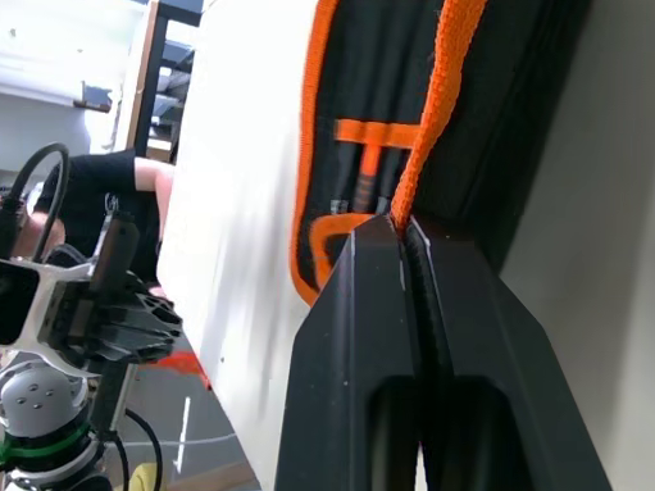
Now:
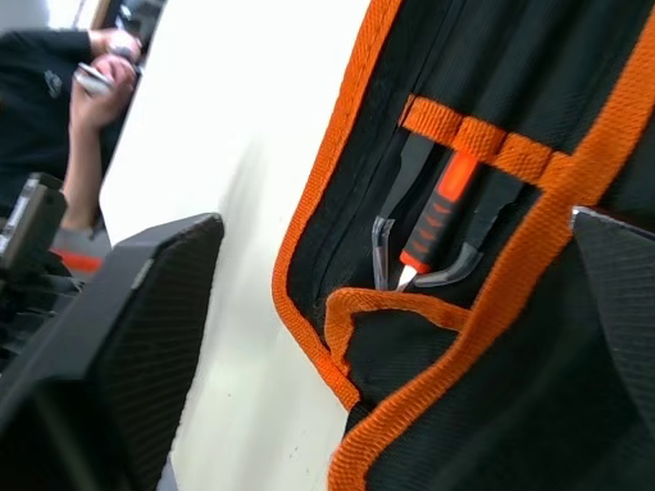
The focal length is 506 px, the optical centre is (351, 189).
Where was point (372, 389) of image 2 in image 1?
hidden
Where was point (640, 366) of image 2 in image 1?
on the gripper
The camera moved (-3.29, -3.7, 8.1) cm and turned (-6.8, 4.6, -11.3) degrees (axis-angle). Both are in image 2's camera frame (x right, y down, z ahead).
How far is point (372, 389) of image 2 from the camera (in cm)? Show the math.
Same point in image 1: hidden, so can't triangulate
Estimated depth ≈ 14.6 cm
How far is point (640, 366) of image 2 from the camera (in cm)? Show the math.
Same point in image 1: it moves with the camera, so can't triangulate
Estimated depth ≈ 7.6 cm
